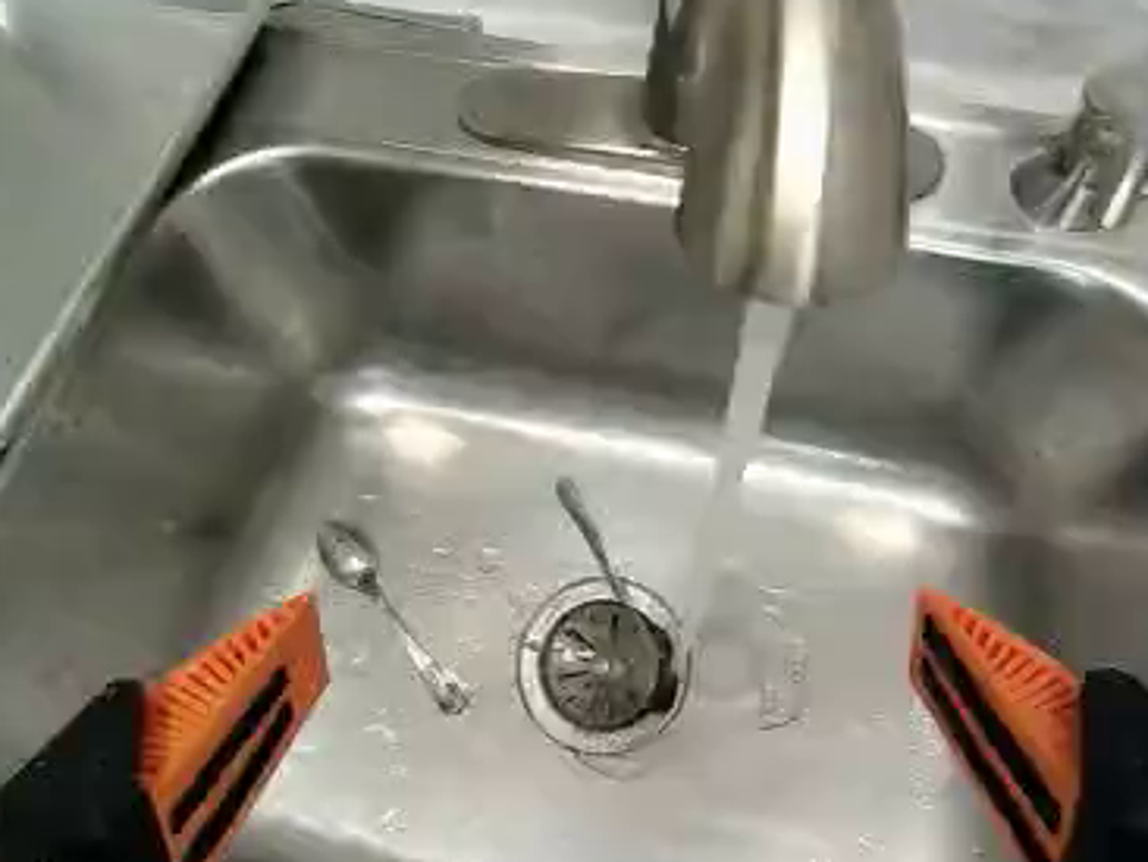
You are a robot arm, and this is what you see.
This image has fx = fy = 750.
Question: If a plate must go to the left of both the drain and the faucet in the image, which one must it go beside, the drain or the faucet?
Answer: The drain.

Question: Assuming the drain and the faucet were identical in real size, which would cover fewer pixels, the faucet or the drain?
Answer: The drain.

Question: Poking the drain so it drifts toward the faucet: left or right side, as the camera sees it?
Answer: Left.

